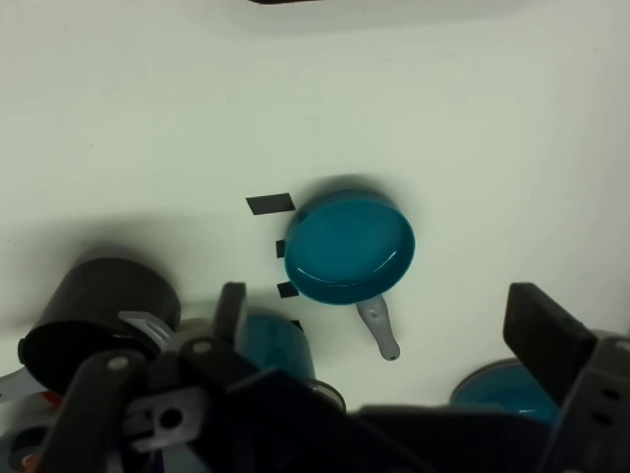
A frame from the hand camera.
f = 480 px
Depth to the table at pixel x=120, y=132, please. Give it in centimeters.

Its depth is about 35.4 cm.

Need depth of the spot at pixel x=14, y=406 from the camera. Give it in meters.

It's roughly 0.502 m from the lens.

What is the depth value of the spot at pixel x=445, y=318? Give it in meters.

The spot at pixel x=445, y=318 sits about 0.521 m away.

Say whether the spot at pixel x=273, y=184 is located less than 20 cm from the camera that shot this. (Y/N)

N.

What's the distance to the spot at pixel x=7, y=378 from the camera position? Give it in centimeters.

Around 39.3 cm.

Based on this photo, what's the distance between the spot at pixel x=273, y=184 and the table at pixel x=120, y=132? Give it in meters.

Close to 0.126 m.

